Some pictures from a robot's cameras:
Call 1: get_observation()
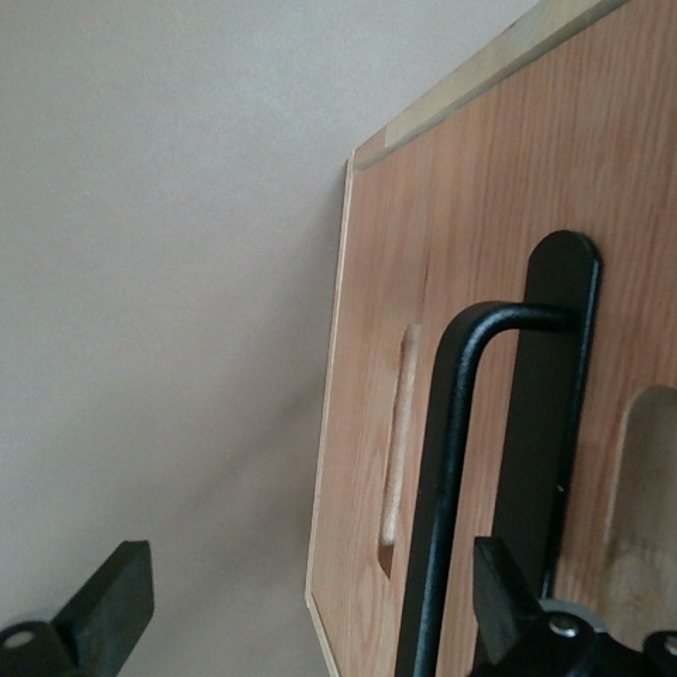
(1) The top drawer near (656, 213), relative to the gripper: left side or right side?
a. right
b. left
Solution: a.
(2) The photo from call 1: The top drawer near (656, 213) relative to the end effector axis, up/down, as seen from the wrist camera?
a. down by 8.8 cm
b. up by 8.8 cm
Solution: b.
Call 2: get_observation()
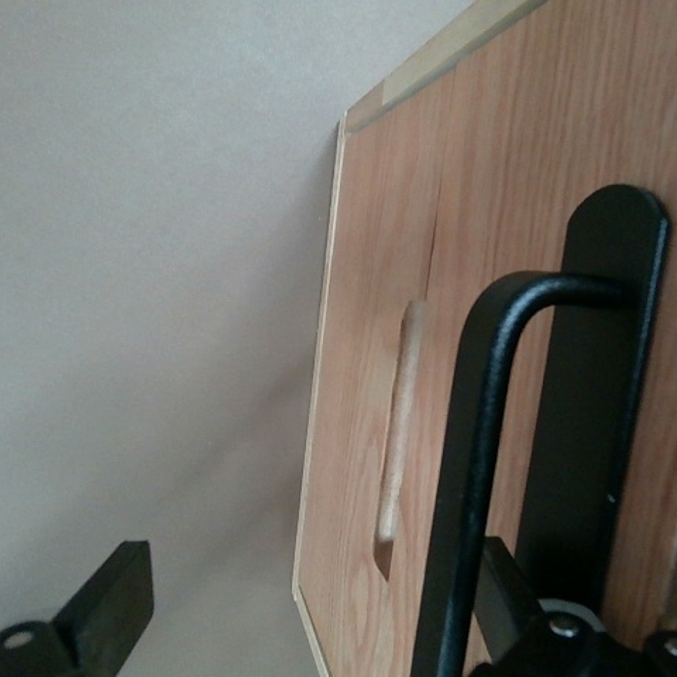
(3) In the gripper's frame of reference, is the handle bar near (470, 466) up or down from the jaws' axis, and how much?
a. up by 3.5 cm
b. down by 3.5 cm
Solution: a.
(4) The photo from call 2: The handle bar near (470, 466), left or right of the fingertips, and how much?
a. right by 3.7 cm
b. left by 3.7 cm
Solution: a.
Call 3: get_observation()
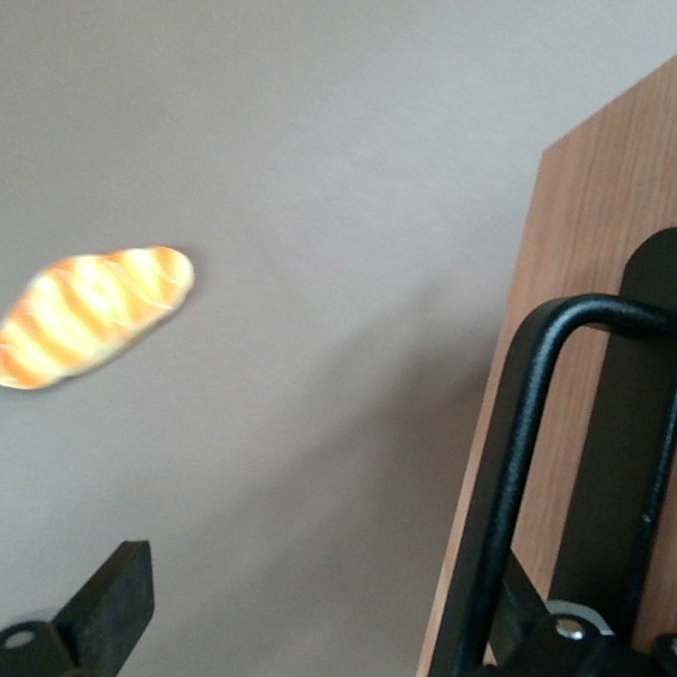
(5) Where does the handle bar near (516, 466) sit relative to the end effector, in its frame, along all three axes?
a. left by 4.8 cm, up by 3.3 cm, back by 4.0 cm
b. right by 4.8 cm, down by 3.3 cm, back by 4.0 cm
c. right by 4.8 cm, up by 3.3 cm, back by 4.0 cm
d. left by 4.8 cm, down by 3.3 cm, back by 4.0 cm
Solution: c.
